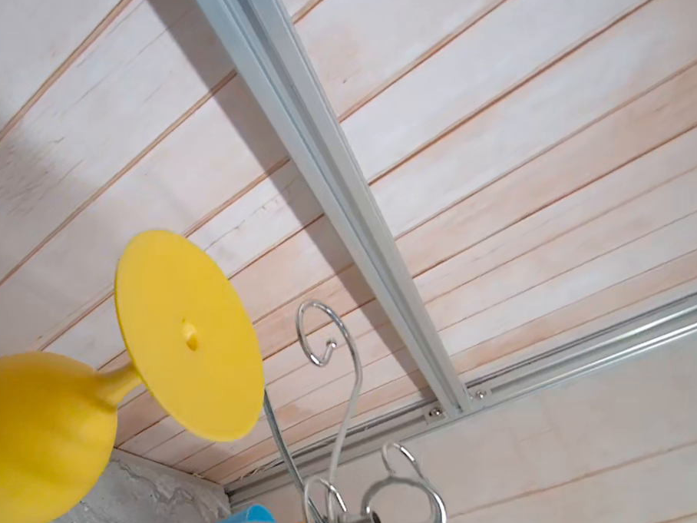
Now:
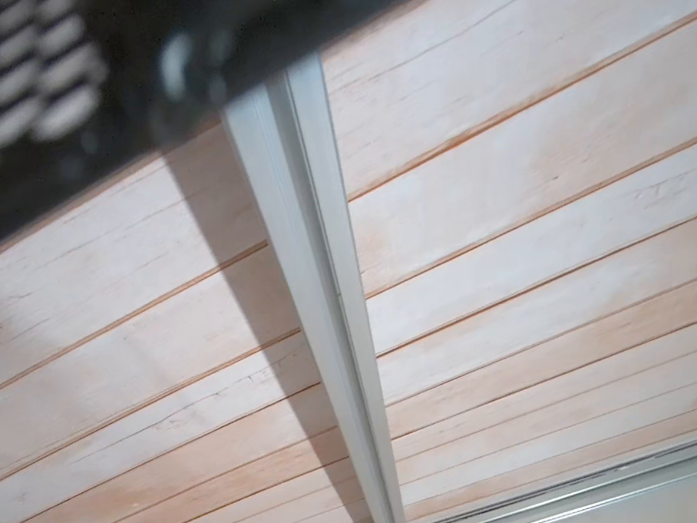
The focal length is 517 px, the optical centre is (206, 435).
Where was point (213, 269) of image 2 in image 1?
[206, 96]
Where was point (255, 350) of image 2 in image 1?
[262, 177]
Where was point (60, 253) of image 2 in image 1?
[79, 96]
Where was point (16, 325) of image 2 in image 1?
[59, 169]
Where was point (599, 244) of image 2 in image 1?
[598, 12]
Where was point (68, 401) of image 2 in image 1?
[112, 242]
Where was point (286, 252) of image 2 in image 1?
[235, 47]
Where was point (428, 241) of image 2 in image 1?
[403, 38]
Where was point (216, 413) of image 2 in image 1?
[242, 249]
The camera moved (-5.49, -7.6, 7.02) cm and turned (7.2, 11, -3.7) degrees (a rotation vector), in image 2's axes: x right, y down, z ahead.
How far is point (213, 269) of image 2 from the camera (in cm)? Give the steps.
Match in image 1: (206, 96)
Lens distortion: small, but non-square pixels can throw off triangulation
Depth by eye ≈ 26.5 cm
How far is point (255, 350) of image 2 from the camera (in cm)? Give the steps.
Match in image 1: (262, 177)
Lens distortion: small, but non-square pixels can throw off triangulation
Depth by eye ≈ 33.0 cm
